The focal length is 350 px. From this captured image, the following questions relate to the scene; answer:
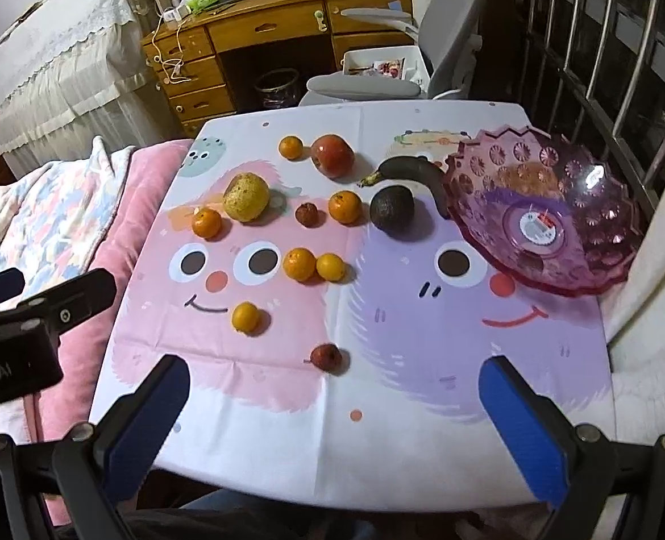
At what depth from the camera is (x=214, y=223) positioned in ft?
1.58

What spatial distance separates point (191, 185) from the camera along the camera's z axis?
1.879 feet

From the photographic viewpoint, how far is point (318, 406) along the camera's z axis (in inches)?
13.75

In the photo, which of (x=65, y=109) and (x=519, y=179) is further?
(x=65, y=109)

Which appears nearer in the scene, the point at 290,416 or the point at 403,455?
the point at 403,455

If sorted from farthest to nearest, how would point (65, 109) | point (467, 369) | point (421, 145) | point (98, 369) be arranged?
point (65, 109), point (98, 369), point (421, 145), point (467, 369)

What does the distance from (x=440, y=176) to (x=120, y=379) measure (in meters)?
0.53

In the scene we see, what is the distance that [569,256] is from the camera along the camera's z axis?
14.74 inches

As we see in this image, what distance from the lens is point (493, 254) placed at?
1.126ft

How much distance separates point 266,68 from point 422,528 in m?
2.08

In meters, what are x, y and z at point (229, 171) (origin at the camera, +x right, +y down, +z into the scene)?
(-0.181, -0.170, 0.573)

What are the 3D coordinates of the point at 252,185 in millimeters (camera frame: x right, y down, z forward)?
(-111, -117, 465)

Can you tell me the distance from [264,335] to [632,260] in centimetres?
45.0

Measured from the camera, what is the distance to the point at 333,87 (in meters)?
0.63

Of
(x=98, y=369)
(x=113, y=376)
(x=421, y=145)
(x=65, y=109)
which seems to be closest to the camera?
(x=113, y=376)

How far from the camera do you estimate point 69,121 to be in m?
1.31

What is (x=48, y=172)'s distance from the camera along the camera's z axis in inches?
39.48

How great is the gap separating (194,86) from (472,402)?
1600 millimetres

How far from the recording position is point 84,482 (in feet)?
0.18

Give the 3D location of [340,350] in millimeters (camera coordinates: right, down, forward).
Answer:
(8, 89, 379)

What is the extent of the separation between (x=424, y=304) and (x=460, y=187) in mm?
153

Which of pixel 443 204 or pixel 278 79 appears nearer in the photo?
pixel 443 204

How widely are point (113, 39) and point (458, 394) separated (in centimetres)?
176.6
